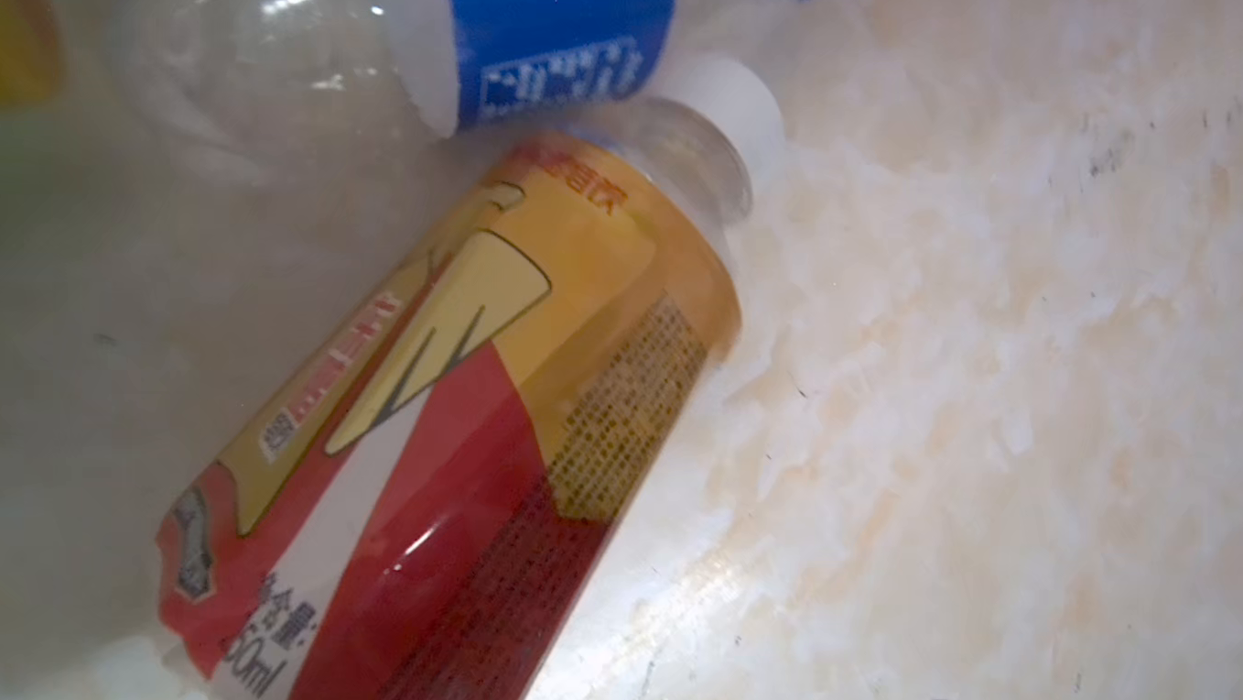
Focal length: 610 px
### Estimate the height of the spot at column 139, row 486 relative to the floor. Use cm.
Its height is 0.0 cm.

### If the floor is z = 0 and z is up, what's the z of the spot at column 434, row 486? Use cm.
It's 6.3 cm up.

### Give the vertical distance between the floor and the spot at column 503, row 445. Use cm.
Its height is 6.2 cm.

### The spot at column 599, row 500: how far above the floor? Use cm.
It's 5.9 cm up.

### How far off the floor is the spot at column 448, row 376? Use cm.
It's 5.8 cm up.

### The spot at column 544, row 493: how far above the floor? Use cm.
It's 6.2 cm up.

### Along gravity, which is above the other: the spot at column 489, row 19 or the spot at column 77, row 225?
The spot at column 489, row 19 is higher.

